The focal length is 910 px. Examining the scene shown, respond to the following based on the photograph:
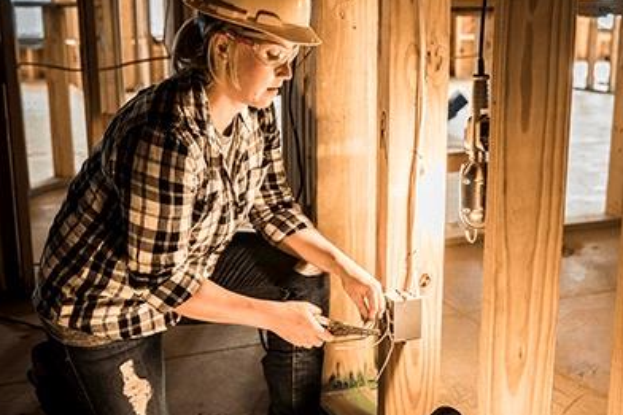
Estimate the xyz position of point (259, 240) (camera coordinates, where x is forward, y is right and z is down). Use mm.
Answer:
(2181, -123, 80)

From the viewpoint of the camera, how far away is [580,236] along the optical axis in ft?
13.8

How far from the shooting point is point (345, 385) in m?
2.63

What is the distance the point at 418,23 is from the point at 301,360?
0.81 meters

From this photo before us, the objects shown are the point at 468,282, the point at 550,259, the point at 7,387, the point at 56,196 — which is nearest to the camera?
the point at 550,259

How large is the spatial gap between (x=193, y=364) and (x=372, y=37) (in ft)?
3.88

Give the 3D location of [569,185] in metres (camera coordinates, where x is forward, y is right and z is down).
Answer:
(5.27, 1.51, -0.13)

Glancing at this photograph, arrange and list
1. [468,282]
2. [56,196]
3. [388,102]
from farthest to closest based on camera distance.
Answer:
[56,196] → [468,282] → [388,102]

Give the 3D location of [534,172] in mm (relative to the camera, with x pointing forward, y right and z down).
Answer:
(1551, 384, -60)

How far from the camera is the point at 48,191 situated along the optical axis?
5.18m

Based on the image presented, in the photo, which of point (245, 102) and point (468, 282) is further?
point (468, 282)

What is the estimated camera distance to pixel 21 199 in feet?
11.0

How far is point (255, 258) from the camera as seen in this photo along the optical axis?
2.15m

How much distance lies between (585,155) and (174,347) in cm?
418

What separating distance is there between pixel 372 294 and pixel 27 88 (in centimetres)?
944

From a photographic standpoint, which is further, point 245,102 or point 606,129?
point 606,129

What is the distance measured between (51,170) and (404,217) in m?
4.19

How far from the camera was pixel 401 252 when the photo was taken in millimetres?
2019

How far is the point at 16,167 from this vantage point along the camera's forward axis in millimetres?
3327

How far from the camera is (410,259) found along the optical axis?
6.61 ft

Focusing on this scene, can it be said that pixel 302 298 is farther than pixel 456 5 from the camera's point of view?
No

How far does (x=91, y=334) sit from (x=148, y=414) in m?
0.25

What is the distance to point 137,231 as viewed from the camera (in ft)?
5.71
